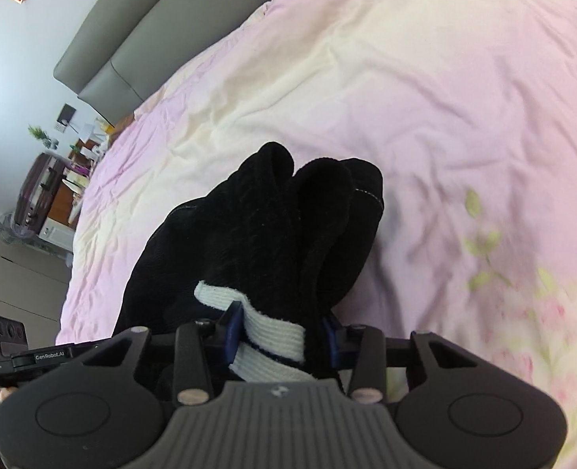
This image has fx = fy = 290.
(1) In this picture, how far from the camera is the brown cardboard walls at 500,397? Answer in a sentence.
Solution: I can't spot any brown cardboard walls.
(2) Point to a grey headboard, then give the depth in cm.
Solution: 127,43, 83.8 centimetres
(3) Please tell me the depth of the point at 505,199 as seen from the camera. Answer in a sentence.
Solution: In camera coordinates, the point at 505,199 has a depth of 18.0 centimetres.
